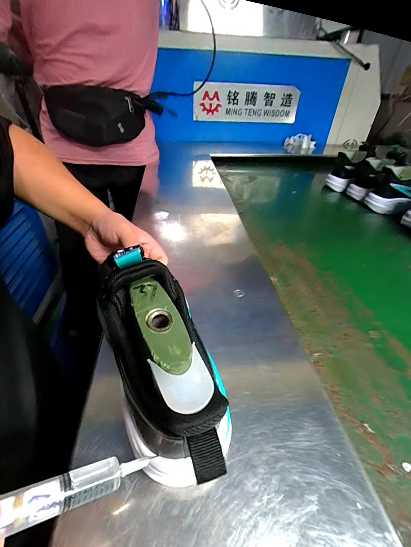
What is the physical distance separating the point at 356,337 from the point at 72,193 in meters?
0.44

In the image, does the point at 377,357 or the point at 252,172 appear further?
the point at 252,172

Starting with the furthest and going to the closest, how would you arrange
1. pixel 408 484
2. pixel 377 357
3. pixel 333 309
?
pixel 333 309, pixel 377 357, pixel 408 484

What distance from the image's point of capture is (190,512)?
0.18m

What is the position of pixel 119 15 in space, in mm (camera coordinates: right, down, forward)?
(-193, -580, 558)

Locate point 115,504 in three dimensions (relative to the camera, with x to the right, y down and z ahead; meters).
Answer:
(-0.064, 0.166, 0.178)

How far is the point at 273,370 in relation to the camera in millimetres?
269

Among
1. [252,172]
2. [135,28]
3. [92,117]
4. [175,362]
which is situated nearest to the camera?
[175,362]

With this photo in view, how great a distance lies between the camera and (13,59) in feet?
3.84

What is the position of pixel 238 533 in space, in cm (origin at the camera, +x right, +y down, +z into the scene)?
(2.3, 17.8, 17.0)

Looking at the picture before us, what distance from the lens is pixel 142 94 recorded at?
733 millimetres

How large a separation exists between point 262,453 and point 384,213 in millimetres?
696

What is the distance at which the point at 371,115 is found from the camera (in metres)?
1.02

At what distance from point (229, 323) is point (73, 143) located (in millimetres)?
726

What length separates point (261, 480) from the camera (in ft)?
0.63

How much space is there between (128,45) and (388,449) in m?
0.90

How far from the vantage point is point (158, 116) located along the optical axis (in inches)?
31.70

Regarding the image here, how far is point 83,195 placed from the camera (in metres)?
0.35

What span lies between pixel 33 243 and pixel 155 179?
64.0cm

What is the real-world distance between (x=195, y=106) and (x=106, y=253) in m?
0.98

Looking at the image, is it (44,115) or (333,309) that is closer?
(333,309)

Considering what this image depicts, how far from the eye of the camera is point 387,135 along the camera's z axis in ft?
4.42

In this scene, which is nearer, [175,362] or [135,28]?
[175,362]
